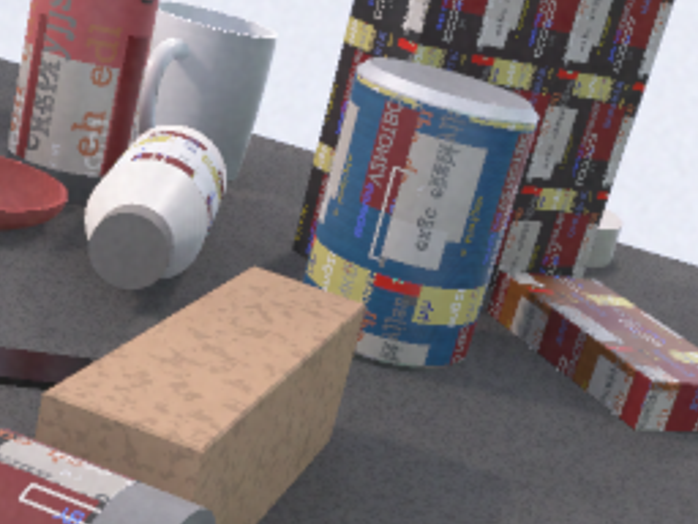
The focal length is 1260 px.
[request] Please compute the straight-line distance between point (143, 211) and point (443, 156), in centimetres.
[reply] Around 11.4 cm.
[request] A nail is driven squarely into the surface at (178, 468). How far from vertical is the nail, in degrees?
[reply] Around 90°.
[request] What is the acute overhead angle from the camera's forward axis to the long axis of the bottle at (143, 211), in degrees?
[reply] Around 4°.
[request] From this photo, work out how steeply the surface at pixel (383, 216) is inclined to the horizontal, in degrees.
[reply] Around 90°.
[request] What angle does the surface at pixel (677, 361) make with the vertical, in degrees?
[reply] Around 90°.
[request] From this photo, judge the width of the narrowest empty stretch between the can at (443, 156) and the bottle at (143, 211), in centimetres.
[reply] Around 4.3 cm.
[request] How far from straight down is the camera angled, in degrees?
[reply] Around 74°.
